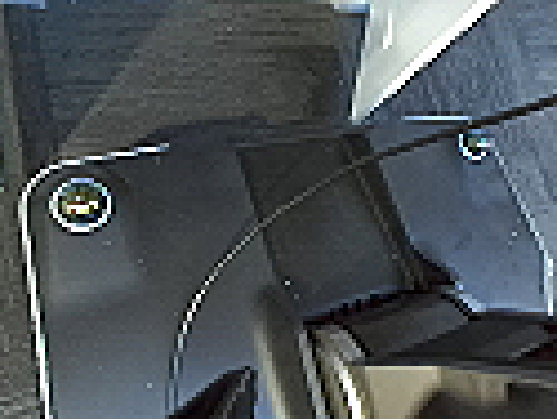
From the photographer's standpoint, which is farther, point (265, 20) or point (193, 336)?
point (265, 20)

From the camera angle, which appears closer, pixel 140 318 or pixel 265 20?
pixel 140 318

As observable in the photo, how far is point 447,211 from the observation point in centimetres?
55.0

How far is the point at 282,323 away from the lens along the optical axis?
0.417 metres

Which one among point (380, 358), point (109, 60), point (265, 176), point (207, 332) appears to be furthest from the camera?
point (109, 60)

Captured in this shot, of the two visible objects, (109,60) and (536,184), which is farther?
(536,184)

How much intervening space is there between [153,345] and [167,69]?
555 mm

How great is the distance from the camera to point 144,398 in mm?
361

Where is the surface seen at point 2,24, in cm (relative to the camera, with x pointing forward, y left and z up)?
(68.7, 45.0, 30.2)

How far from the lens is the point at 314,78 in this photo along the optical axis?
87.9cm

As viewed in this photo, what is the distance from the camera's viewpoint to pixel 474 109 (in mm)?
1038

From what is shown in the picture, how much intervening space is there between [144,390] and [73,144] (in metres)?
0.464

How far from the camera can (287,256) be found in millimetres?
485

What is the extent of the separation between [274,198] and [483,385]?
341mm

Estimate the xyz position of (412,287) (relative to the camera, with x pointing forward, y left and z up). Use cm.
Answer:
(50.3, -17.2, -10.1)

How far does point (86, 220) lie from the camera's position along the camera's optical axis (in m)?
0.398

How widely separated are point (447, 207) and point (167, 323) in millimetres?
400

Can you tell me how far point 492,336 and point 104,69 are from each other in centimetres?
72.3

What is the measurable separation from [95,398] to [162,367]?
59 mm

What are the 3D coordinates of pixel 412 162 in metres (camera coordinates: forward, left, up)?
(0.564, -0.192, 0.067)

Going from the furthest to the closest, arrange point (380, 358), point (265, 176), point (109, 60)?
point (109, 60) → point (265, 176) → point (380, 358)

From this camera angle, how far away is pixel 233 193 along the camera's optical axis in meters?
0.465

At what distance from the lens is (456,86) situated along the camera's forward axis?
40.79 inches
